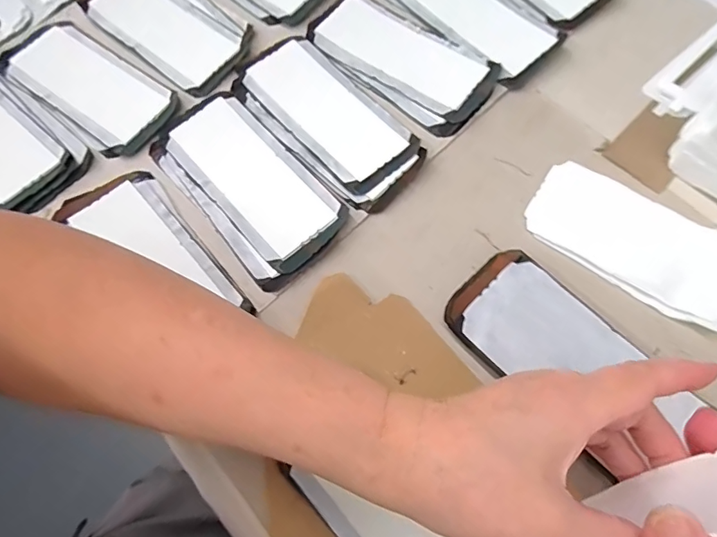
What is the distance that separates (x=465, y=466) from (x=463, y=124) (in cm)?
28.5

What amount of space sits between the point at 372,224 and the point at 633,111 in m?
0.234

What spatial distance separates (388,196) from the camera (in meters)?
0.358

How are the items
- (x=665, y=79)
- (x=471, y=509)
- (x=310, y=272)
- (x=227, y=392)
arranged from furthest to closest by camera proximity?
(x=665, y=79)
(x=310, y=272)
(x=227, y=392)
(x=471, y=509)

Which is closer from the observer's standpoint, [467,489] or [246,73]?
[467,489]

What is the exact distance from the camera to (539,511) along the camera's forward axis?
0.166m

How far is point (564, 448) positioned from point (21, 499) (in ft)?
1.967

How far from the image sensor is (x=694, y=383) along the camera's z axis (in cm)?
20.3

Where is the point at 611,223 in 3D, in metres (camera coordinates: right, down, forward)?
(0.186, -0.033, 0.336)

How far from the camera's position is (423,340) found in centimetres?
31.8

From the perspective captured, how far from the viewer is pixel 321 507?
0.274 meters

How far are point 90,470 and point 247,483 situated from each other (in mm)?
378

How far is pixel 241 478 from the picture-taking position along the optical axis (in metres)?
0.297

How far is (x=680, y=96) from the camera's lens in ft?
1.209

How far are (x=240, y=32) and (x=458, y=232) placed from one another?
10.99 inches

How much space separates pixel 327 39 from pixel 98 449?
20.71 inches

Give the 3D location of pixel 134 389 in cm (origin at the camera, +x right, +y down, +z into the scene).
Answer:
(-9.1, 5.0, 19.7)

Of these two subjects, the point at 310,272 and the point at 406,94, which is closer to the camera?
the point at 310,272

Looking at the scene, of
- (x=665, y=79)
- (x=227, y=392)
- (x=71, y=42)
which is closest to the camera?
(x=227, y=392)

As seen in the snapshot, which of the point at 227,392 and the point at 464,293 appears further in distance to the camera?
the point at 464,293

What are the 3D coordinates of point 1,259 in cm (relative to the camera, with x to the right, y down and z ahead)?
(-14.7, -0.4, 20.2)

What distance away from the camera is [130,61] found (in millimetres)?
438

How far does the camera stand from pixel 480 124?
37.8 cm
